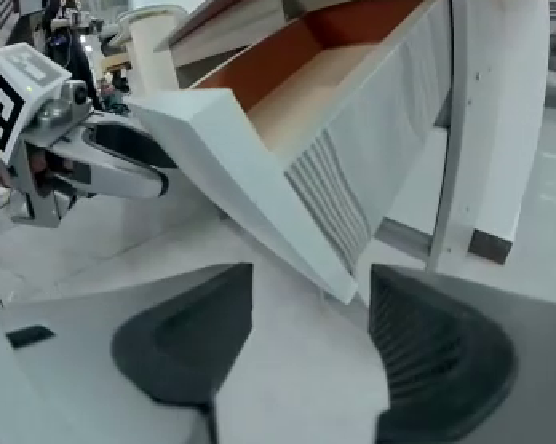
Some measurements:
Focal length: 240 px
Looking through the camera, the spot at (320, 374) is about 507 millimetres away.
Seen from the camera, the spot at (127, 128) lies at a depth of 217 millimetres.
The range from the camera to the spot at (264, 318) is 637 millimetres.
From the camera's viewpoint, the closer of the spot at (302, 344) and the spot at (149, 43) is the spot at (302, 344).
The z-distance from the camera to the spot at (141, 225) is 922 millimetres.
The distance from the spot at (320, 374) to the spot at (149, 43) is 1601 millimetres.
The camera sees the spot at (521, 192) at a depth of 418 millimetres.
